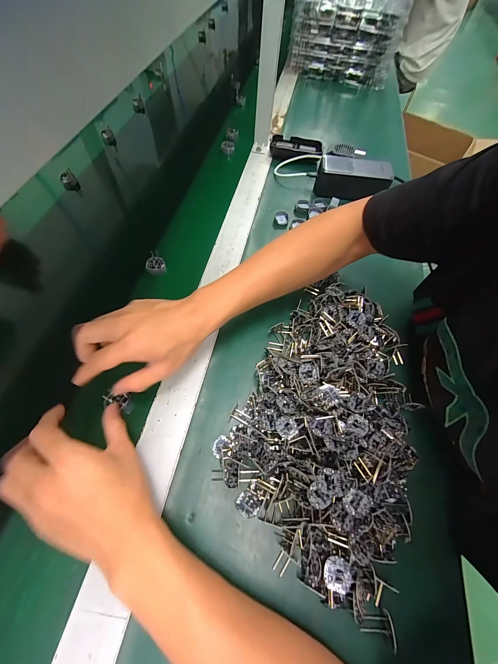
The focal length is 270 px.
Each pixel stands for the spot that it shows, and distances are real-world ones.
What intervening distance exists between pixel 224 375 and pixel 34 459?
195mm

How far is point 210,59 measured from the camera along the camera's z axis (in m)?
1.702

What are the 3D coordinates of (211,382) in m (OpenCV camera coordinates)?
(-0.047, 0.063, 0.334)

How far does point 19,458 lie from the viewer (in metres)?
0.218

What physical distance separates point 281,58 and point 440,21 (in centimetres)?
114.9

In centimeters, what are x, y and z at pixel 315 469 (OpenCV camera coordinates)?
(6.7, 13.9, 26.8)

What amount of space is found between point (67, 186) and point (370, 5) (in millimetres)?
842

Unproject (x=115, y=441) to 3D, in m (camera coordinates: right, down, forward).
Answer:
(-0.128, 0.105, 0.254)

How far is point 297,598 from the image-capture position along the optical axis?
0.819ft

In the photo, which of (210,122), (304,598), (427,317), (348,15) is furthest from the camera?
(210,122)

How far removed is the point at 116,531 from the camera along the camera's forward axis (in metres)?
0.208

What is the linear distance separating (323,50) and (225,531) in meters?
1.101

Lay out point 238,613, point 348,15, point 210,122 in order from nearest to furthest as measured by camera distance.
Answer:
point 238,613, point 348,15, point 210,122

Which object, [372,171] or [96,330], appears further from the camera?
[372,171]

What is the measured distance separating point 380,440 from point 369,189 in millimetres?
443

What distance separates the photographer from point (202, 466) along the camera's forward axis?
0.943 feet

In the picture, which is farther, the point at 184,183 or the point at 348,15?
the point at 184,183

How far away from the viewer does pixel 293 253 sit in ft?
1.001

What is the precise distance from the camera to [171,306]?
0.935 ft

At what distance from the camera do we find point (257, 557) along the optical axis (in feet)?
0.834

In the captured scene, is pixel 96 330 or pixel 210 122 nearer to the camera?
pixel 96 330

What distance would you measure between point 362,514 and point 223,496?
0.137 metres

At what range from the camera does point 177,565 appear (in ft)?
0.662
